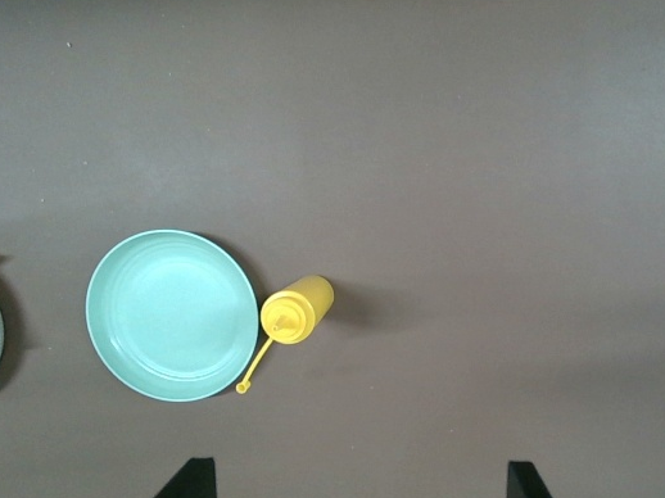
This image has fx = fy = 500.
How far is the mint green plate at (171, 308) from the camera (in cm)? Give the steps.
Actual span ≈ 19.7 cm
Edge pixels: (172, 230), (172, 401)
Span in the image = 401 - 230 = 171 px
Distance = focal length * actual span / span in the image = 500 * 19.7 / 171 = 57.6 cm
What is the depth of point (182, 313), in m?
0.576
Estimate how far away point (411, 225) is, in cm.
55.3
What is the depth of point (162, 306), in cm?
57.5
